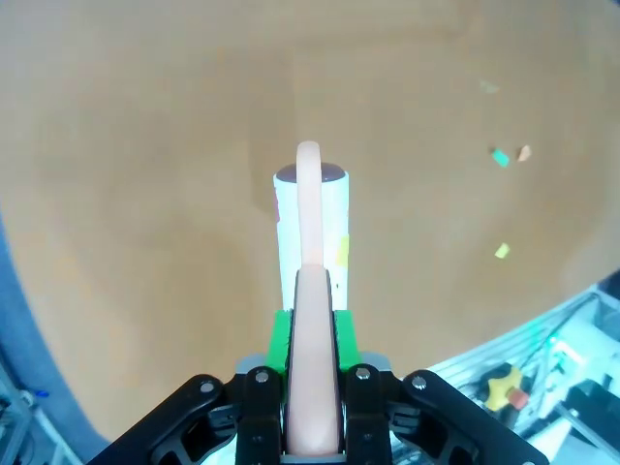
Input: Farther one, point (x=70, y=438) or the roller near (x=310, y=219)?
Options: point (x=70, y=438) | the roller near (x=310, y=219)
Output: point (x=70, y=438)
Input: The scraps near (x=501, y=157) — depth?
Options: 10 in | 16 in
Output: 16 in
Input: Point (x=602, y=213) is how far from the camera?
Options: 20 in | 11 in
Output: 20 in
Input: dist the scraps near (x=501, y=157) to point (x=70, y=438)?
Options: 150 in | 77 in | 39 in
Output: 77 in
